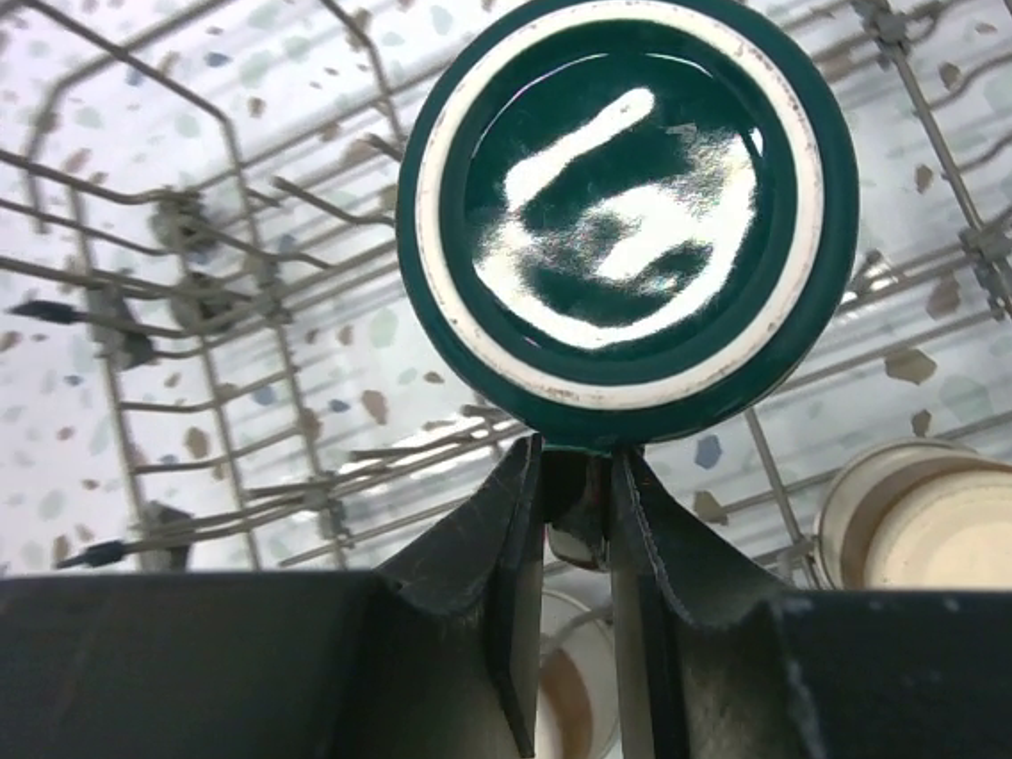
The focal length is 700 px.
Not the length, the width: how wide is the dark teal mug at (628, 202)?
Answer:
I'd estimate 8.0 cm.
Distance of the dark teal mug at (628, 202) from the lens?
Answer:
Maybe 12.4 cm.
